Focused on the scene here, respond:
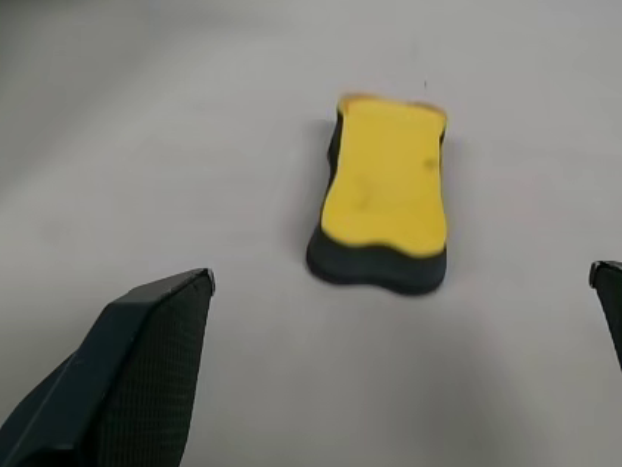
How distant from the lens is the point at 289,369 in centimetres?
14.0

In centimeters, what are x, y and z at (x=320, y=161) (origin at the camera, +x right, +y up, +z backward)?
(0.3, 2.4, -19.5)

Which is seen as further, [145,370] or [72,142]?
[72,142]

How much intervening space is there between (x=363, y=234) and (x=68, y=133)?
10.5 centimetres

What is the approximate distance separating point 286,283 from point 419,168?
5.6 centimetres

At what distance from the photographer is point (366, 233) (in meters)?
0.160

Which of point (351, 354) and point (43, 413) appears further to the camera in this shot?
point (351, 354)

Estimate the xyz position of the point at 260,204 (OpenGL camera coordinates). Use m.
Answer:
(-0.015, 0.009, -0.180)

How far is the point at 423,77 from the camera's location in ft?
0.783

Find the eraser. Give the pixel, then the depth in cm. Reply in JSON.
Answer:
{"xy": [382, 190], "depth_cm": 17.2}

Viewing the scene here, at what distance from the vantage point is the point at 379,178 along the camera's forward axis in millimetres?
175

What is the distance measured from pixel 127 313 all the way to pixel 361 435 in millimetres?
71

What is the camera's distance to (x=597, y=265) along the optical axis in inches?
4.10

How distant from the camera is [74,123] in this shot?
0.649 ft

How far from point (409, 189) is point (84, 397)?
0.126 meters

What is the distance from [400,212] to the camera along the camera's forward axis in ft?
0.546

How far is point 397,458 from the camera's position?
124 millimetres

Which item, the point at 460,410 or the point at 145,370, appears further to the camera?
the point at 460,410
